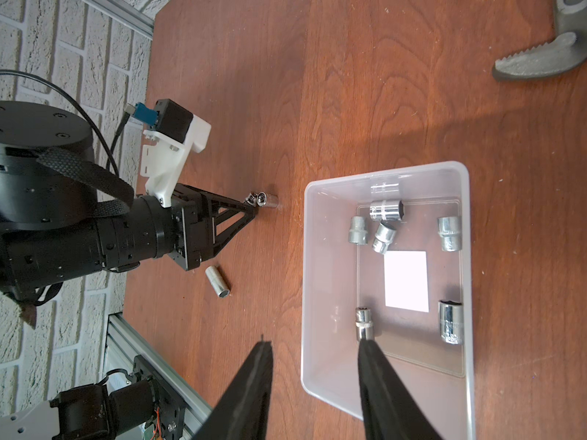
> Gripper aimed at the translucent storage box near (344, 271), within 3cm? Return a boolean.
false
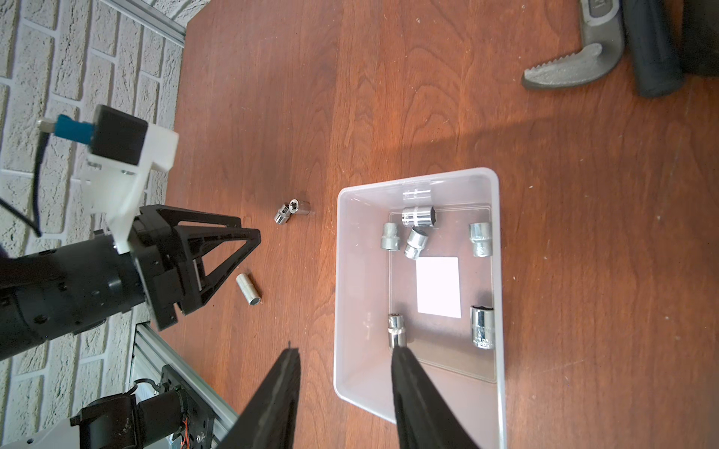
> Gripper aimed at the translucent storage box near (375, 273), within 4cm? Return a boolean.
false
